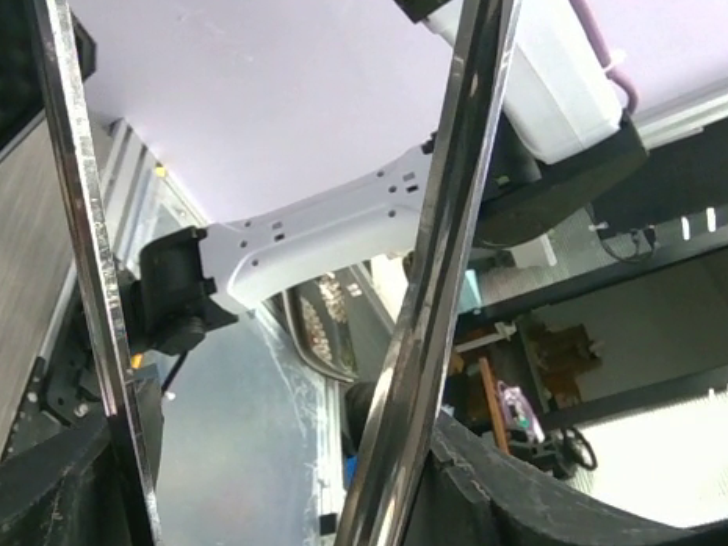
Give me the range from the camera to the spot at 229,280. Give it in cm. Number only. 51.5
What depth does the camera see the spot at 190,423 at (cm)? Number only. 70.3
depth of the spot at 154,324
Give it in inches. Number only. 20.9
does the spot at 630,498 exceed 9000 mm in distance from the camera no
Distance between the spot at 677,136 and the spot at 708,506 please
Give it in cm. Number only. 383.3
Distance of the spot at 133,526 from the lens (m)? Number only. 0.108
